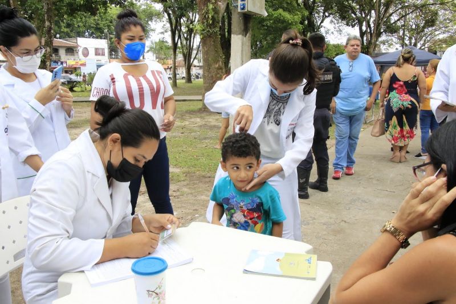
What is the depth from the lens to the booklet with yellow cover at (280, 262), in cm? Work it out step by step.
Edge pixels: (246, 261), (316, 267)
Actual span parallel to the image plane ≈ 28.4 cm
Span in the image = √((316 - 246)² + (267 - 261)²) = 70 px
Focal length ≈ 380 px
Distance = focal length × actual span / span in the image = 380 × 28.4 / 70 = 154.2 cm
